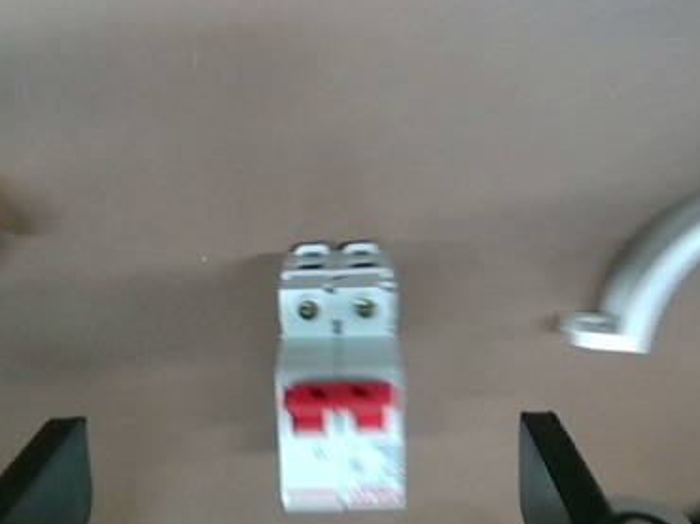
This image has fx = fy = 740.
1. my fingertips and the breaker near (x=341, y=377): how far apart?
4.4 centimetres.
